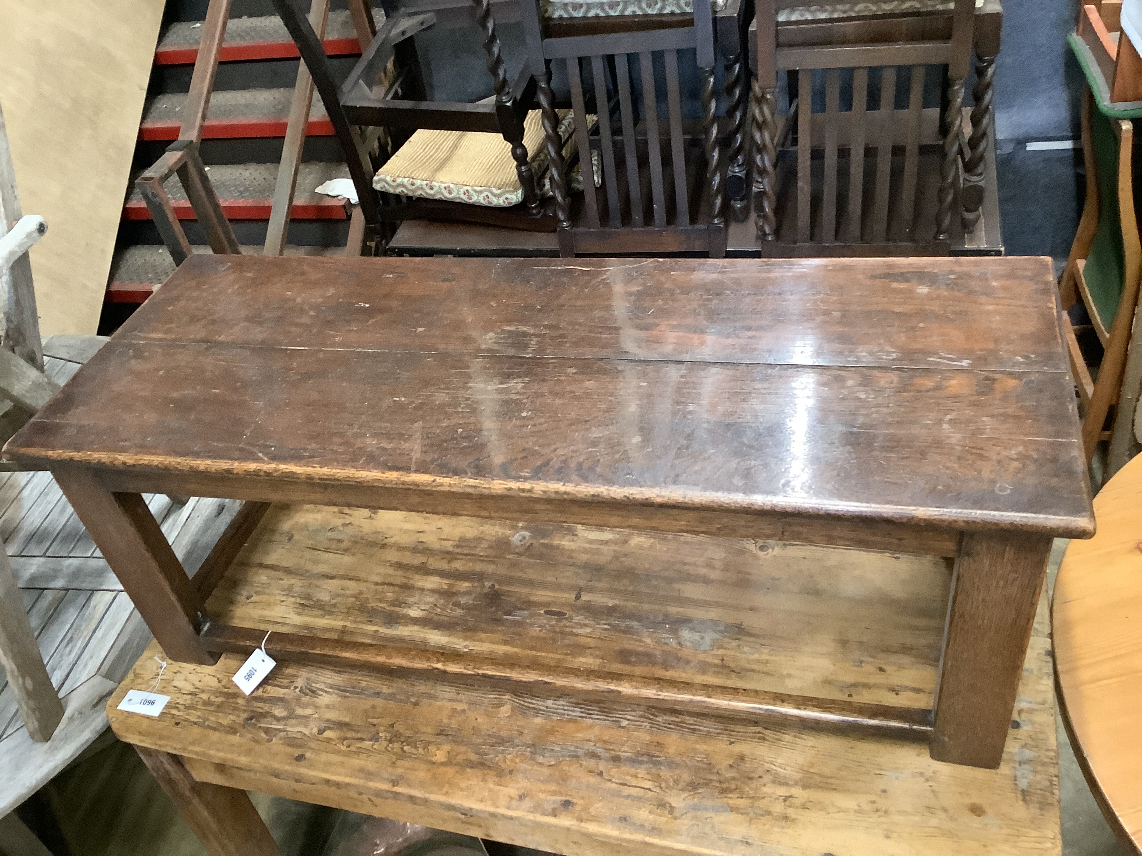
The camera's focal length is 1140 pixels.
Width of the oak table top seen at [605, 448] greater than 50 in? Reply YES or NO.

NO

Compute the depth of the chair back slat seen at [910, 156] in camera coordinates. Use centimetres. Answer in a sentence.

The range from the camera to the chair back slat seen at [910, 156] is 193.8 cm.

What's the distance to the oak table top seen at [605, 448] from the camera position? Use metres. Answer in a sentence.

The oak table top seen at [605, 448] sits 1.260 m from the camera.

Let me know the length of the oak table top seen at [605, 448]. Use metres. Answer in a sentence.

The maximum extent of the oak table top seen at [605, 448] is roughly 1.234 m.

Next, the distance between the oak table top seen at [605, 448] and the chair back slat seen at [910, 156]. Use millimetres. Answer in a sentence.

The actual distance between the oak table top seen at [605, 448] and the chair back slat seen at [910, 156] is close to 992 mm.

